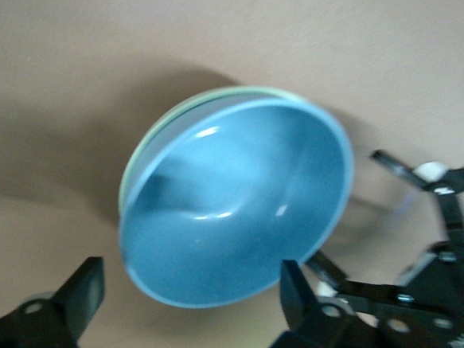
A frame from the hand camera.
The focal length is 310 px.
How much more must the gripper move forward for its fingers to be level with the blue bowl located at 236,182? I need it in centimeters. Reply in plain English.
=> The along-axis distance from the fingertips to the blue bowl located at 236,182 works out to 5.6 cm.
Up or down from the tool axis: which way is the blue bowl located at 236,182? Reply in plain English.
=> In the gripper's frame, pointing straight at the blue bowl located at 236,182 requires the gripper to move up.
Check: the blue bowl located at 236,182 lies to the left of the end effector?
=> no
